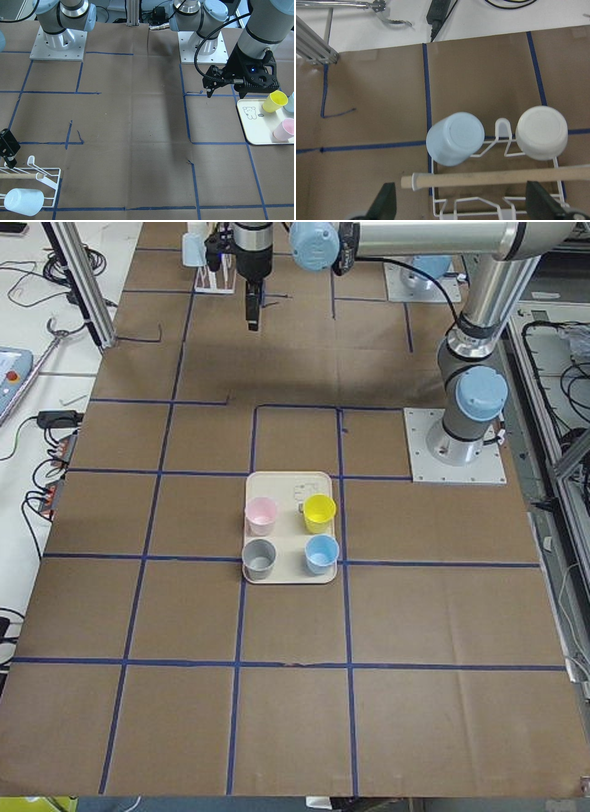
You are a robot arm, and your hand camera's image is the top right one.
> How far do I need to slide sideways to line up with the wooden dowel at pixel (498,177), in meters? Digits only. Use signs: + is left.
-0.049
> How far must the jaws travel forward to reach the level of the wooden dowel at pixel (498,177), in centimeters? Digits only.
7.6
